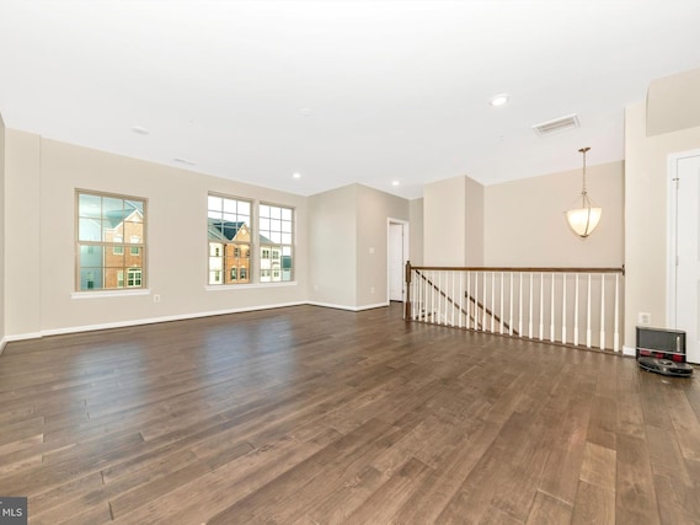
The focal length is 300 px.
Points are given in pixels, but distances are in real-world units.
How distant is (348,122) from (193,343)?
3406 millimetres

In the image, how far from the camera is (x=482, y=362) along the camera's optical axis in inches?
125

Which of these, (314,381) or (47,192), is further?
(47,192)

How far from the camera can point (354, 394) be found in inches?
92.3

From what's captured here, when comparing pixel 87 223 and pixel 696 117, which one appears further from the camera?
pixel 87 223

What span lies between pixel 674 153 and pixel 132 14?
16.5 ft

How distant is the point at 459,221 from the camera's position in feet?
19.8

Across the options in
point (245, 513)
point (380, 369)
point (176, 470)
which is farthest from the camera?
point (380, 369)

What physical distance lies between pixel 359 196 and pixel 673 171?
4590 mm

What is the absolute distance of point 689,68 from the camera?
286cm

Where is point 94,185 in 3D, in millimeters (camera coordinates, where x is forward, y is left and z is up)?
(4375, 3949, 1192)

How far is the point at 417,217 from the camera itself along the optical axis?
803cm

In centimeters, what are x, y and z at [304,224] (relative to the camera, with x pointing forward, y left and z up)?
(741, 117, 96)

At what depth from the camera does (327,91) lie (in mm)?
3019

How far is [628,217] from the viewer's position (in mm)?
3467

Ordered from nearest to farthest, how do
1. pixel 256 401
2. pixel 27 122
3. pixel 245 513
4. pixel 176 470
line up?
pixel 245 513 → pixel 176 470 → pixel 256 401 → pixel 27 122

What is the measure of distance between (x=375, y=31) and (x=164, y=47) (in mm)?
1722

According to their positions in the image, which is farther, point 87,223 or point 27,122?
point 87,223

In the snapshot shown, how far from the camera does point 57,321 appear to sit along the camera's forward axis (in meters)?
4.02

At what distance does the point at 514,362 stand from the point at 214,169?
550 cm

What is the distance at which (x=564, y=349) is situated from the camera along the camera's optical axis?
12.0 ft

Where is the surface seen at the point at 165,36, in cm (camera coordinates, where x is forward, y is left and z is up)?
(226, 145, 177)

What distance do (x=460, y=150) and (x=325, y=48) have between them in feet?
9.63
